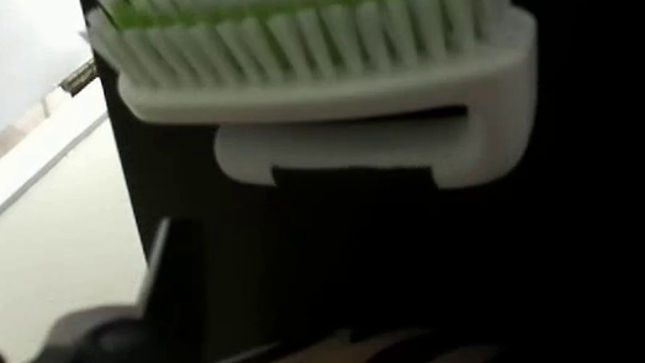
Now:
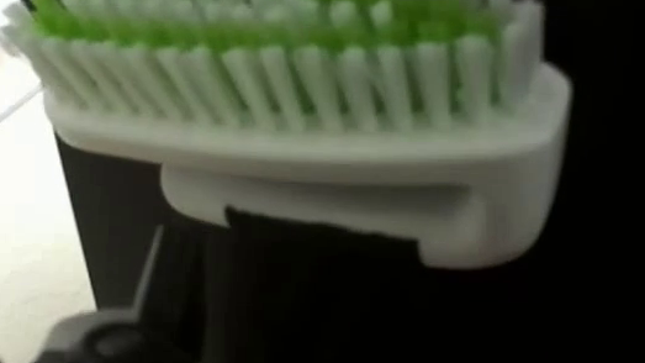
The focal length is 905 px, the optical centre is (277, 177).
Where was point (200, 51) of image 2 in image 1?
[249, 21]
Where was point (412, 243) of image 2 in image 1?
[426, 170]
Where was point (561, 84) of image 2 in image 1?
[528, 19]
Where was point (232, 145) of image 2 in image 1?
[279, 96]
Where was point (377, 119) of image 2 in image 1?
[390, 59]
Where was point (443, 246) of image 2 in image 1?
[451, 168]
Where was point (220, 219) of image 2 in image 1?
[267, 178]
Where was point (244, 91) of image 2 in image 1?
[286, 50]
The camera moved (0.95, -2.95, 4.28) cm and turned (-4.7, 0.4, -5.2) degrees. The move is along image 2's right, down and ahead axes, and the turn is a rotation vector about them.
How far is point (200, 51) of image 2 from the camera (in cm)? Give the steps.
Same point in image 1: (249, 21)
Lens distortion: small
Without the rotation = (249, 21) rotated by (4.7, -0.4, 5.2) degrees = (260, -59)
Disparity in y = -59 − 51 = -110 px
Pixels from centre = -59 − 177 = -236 px
Depth = (focal length × move down − pixels from centre × move ahead) / disparity = (905 × (-2.95) − (-236) × 4.28) / (-110) = (-2669.75 − (-1010.08)) / (-110) = -1659.67 / (-110) = 15.1 cm
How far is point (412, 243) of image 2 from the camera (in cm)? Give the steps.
Same point in image 1: (426, 170)
Lens distortion: small
Without the rotation = (426, 170) rotated by (4.7, -0.4, 5.2) degrees = (423, 109)
Disparity in y = 109 − 243 = -134 px
Pixels from centre = 109 − 177 = -68 px
Depth = (focal length × move down − pixels from centre × move ahead) / disparity = (905 × (-2.95) − (-68) × 4.28) / (-134) = (-2669.75 − (-291.04)) / (-134) = -2378.71 / (-134) = 17.8 cm
